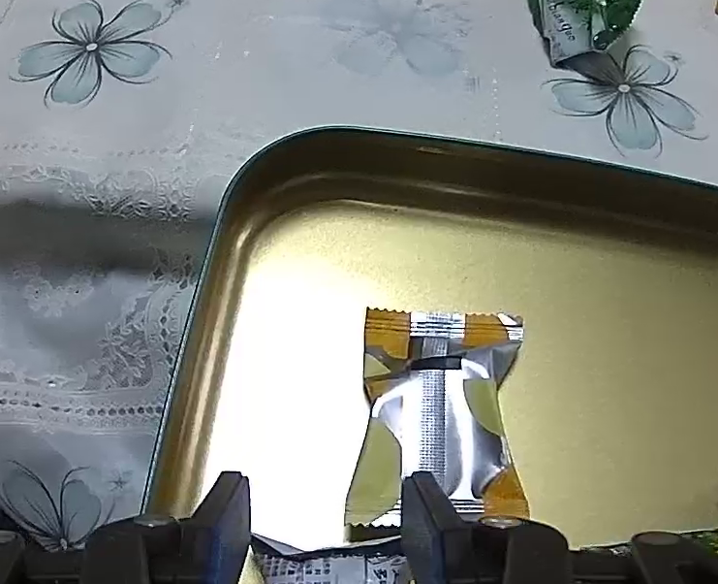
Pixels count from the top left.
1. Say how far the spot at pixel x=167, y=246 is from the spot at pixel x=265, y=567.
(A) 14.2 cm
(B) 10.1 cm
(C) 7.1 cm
(A)
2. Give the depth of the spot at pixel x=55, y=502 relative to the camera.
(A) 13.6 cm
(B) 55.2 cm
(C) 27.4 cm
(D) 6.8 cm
(C)
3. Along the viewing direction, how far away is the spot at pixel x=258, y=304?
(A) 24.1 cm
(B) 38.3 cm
(A)
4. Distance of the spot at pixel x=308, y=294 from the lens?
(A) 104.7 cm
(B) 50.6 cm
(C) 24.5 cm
(C)
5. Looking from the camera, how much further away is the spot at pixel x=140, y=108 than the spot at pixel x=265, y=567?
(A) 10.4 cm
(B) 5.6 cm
(A)
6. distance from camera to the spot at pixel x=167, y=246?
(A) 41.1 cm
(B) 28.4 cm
(B)
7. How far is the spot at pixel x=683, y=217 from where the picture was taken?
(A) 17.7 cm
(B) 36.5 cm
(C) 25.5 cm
(C)
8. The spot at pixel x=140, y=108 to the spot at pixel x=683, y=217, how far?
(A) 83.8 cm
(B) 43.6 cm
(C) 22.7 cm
(C)
